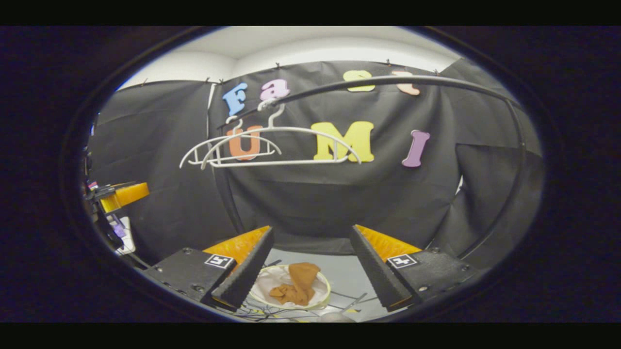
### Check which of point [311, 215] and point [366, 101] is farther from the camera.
point [311, 215]

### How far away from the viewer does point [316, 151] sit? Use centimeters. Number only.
83.1

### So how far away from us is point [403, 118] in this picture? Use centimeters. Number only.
58.6

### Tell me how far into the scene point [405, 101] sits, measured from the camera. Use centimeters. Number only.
53.2

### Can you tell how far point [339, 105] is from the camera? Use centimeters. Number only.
66.9

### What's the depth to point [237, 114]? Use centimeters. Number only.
83.5

